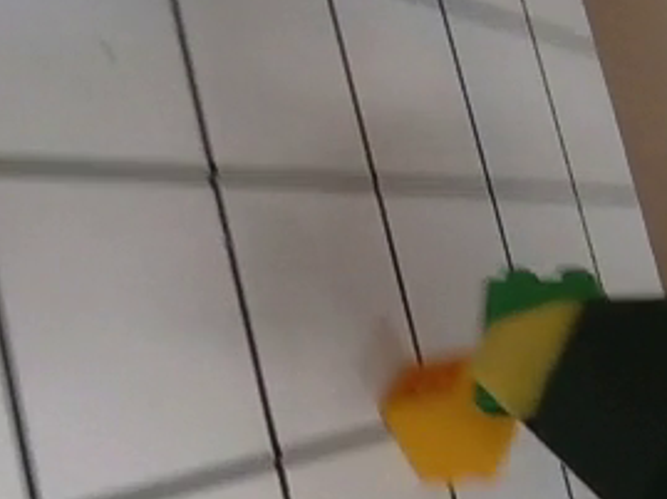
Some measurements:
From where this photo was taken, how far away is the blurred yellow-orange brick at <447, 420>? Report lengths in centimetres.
~36.9 cm
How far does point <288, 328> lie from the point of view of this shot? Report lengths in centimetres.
~35.1 cm
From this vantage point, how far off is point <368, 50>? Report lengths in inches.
~17.7 in
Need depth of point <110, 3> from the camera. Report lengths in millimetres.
~326 mm
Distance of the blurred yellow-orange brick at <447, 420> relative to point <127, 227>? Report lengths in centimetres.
~14.3 cm
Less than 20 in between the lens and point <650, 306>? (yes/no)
Yes
